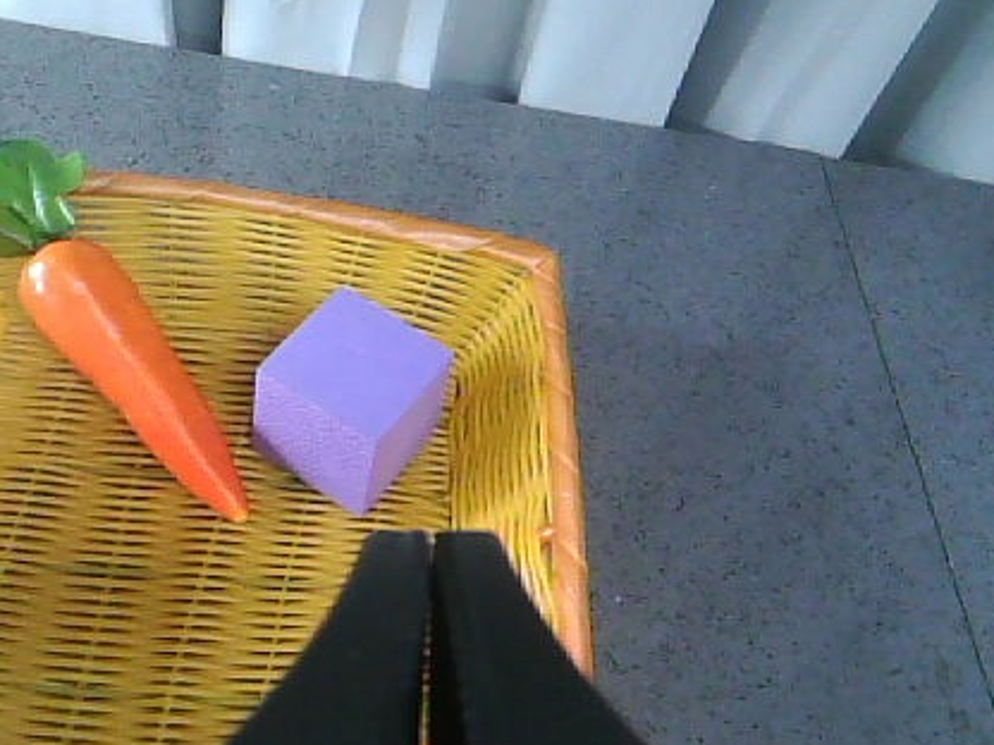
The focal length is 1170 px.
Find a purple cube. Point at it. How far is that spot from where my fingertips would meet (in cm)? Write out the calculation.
Where the fingertips would meet: pixel (459, 653), depth: about 11.7 cm
Purple cube: pixel (350, 392), depth: about 47.5 cm
Ahead = object depth - fingertip depth = 47.5 - 11.7 = 35.8 cm
Right of the fingertips: about -3.5 cm
Down from the fingertips: about -0.7 cm
Distance = sqrt(ahead^2 + right^2 + down^2) = sqrt(35.8^2 + (-3.5)^2 + (-0.7)^2) = 36.0 cm
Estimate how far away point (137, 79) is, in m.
0.669
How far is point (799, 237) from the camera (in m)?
0.703
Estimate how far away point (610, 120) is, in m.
0.735
